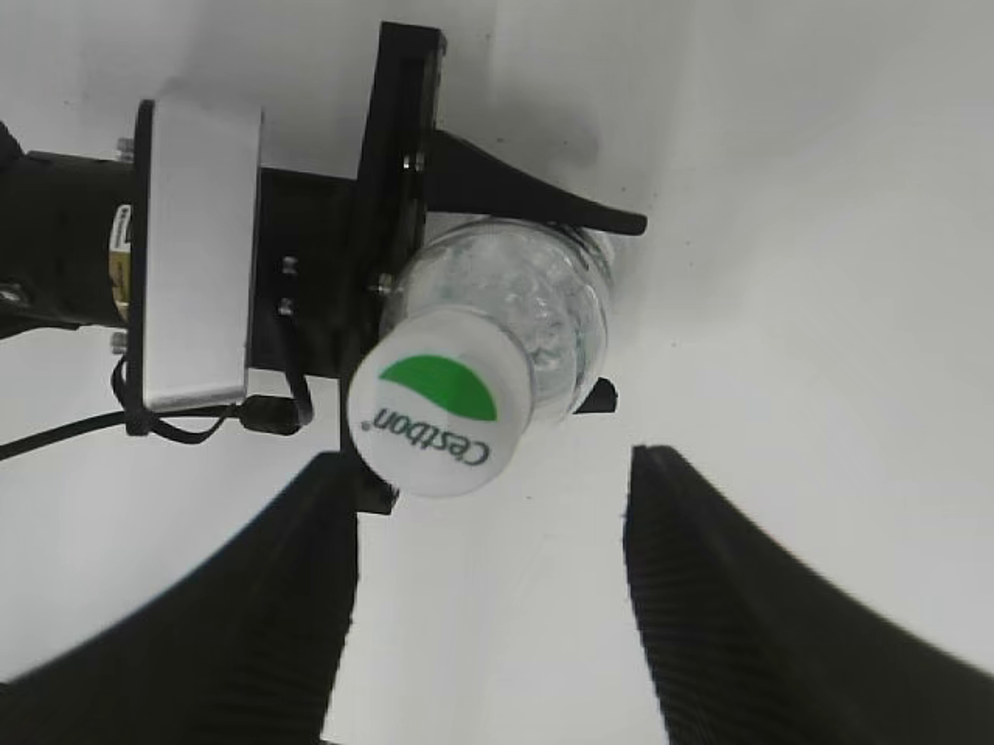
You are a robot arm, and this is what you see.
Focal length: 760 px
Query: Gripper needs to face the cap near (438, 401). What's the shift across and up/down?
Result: left by 0.3 inches / up by 0.6 inches
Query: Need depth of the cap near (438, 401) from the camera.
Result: 4.8 inches
